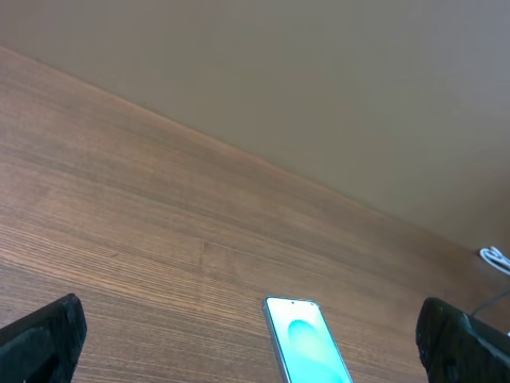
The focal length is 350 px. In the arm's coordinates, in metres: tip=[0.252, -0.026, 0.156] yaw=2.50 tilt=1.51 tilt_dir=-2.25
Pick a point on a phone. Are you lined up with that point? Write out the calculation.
Phone: pixel (309, 355)
Spot straight below the gripper: below the image
Gap right in the image ≈ 0.143 m
Gap up in the image ≈ 0.132 m
Image right, in the arm's axes = (cos(yaw), sin(yaw)) = (cos(2.50), sin(2.50)) = (-0.801, 0.598)
Image up, in the arm's axes = (-sin(yaw), cos(yaw)) = (-0.598, -0.801)
Move = gap right × image right + gap up × image up = 0.143 × (-0.801, 0.598) + 0.132 × (-0.598, -0.801) = (-0.193, -0.020) m
Target = tip + move = (0.252, -0.026) + (-0.193, -0.020) = (0.059, -0.046) m
Distance to move = √((-0.193)² + (-0.020)²) = 0.194 m
Lined up (within 0.02 m)? 0.194 ≥ 0.02, so no
